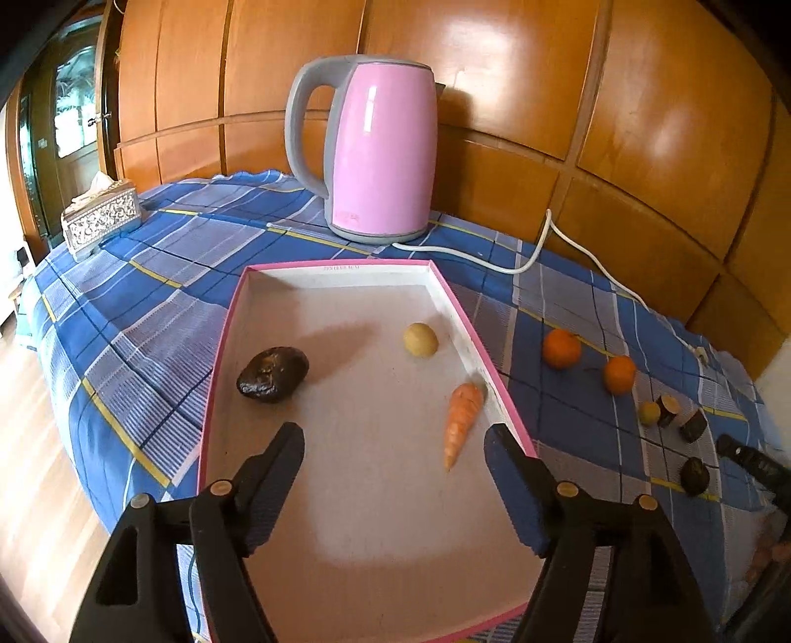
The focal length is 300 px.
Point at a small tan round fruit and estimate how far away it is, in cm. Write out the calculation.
Location: (421, 342)
Edge pixels: (403, 340), (437, 340)
Size in pixels = 437 − 403 = 34 px
Physical size ≈ 2.7 cm
Distance from the camera = focal length × physical size ÷ size in pixels = 300 × 2.7 ÷ 34 = 23.8 cm
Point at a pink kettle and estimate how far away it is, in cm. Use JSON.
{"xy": [380, 141], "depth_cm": 28.5}
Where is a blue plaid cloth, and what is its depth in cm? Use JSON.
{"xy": [152, 367], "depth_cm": 19.6}
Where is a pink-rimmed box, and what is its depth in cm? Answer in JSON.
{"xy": [383, 545], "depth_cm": 14.0}
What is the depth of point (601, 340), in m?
0.31
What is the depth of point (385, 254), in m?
0.36
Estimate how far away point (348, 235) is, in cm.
36.7
